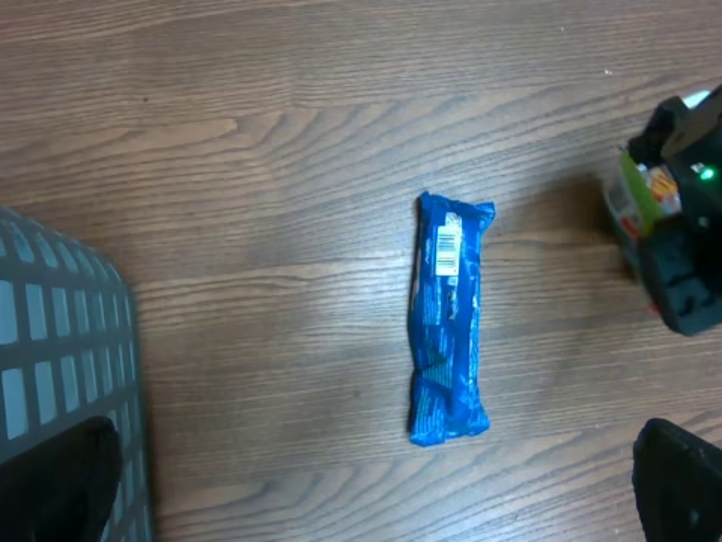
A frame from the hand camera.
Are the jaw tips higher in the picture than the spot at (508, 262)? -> No.
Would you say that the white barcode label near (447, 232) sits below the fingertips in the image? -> No.
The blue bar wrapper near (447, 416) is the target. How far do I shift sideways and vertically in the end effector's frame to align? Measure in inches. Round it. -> Right 2 inches, then down 7 inches.
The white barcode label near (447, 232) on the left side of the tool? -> No.
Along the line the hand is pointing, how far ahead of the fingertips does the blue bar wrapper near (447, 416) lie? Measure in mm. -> 212 millimetres.
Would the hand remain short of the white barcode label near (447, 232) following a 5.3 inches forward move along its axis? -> Yes.
